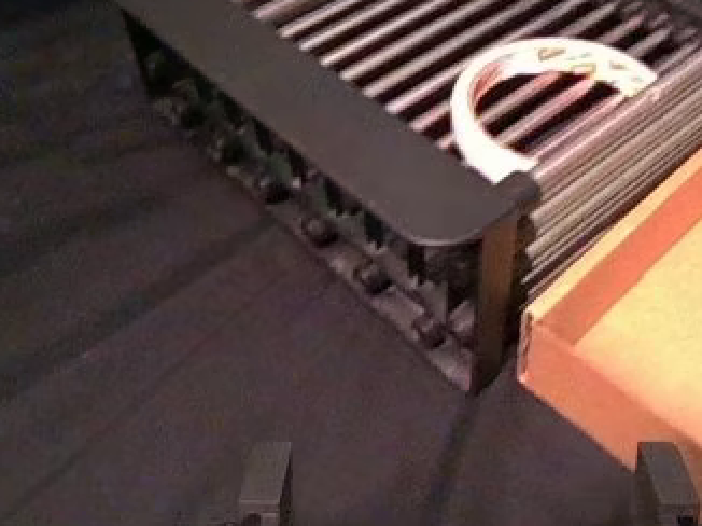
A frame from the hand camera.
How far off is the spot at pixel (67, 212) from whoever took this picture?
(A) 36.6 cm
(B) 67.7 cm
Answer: (A) 36.6 cm
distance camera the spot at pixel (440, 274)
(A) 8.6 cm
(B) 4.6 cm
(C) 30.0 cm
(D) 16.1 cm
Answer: (C) 30.0 cm
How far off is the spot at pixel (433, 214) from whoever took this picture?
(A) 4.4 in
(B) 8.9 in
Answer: (B) 8.9 in
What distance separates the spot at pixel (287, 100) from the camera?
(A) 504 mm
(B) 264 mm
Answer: (B) 264 mm
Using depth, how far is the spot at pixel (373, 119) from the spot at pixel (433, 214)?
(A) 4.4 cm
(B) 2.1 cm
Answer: (A) 4.4 cm
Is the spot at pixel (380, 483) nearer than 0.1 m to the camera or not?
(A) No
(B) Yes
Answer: (A) No
